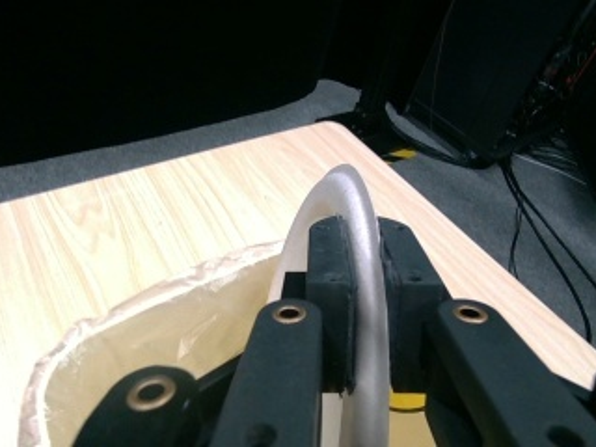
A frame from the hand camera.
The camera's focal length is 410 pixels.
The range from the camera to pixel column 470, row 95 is 1580 millimetres.
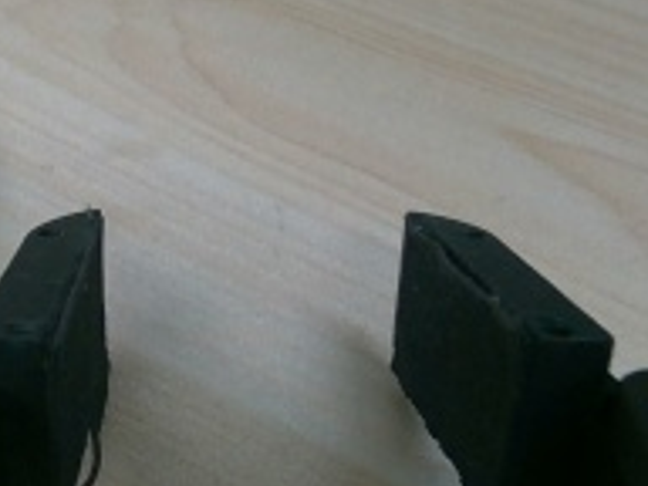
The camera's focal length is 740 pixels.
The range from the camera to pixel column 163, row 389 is 108 millimetres.
